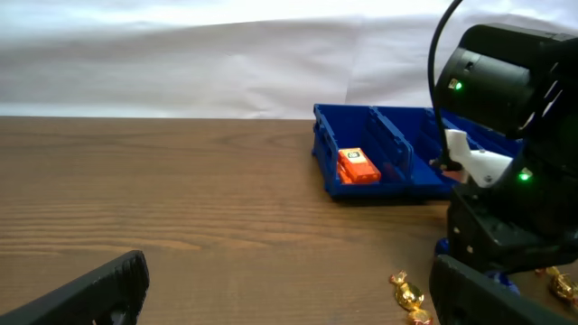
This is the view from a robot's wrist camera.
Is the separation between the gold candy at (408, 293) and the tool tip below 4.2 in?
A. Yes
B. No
B
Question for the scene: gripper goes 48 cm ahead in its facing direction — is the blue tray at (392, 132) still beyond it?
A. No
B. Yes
A
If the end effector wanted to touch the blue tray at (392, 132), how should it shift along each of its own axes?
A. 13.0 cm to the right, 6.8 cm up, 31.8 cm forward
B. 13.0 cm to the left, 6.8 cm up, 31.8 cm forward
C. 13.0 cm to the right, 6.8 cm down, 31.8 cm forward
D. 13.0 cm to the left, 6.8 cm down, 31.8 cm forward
C
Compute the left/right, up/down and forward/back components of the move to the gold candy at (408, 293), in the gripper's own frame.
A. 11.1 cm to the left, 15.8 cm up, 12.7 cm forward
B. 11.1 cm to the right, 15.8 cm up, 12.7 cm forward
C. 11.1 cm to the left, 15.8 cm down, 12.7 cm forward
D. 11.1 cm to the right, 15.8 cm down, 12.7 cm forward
D
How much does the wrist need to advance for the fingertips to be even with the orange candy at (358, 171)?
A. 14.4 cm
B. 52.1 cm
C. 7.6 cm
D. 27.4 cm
D
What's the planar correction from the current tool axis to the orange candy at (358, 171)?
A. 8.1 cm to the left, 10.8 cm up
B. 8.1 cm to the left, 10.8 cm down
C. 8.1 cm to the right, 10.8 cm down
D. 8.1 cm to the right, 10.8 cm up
C
